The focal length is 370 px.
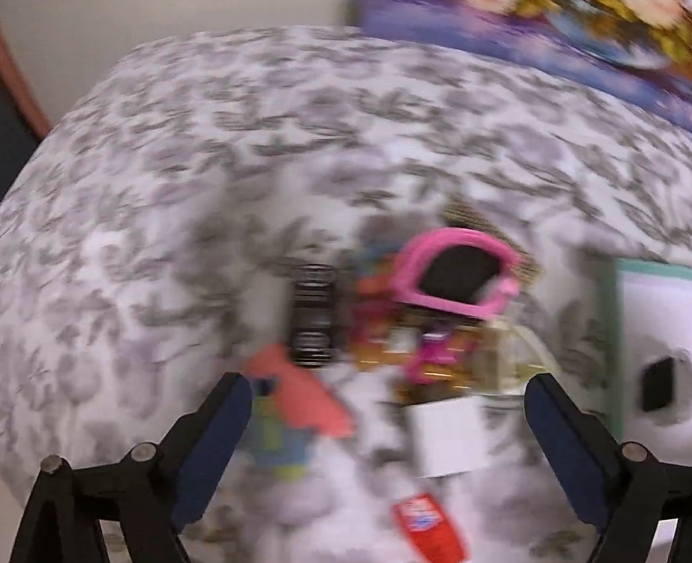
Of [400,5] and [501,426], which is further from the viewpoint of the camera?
[400,5]

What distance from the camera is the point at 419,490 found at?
7.31 inches

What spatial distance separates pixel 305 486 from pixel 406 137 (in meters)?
0.282

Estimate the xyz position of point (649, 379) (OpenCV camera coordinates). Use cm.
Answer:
(20.0, 6.8, 17.3)

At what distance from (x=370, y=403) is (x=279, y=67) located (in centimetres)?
38.8

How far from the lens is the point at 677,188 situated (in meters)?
0.248

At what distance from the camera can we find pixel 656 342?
0.193 metres

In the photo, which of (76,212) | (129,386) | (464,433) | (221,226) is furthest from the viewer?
(76,212)

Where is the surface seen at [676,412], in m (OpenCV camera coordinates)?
(0.201, 0.084, 0.144)

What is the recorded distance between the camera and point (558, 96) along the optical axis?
0.314 metres

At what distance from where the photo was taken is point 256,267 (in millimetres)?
264

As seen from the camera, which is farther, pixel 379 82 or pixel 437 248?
pixel 379 82

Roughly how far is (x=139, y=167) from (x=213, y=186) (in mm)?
120

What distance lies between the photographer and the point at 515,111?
306mm

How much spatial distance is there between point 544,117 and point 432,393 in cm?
29.3

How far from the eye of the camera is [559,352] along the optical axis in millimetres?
208

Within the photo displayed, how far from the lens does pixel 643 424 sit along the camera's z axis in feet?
0.563

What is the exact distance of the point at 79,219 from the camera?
320 millimetres

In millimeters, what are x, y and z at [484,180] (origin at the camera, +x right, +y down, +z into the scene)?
(111, -82, 272)

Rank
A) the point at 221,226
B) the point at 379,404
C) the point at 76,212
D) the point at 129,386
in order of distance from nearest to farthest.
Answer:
the point at 379,404 → the point at 129,386 → the point at 221,226 → the point at 76,212

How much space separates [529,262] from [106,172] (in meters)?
0.442

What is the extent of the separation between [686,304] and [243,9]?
2.232ft

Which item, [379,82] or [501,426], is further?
[379,82]
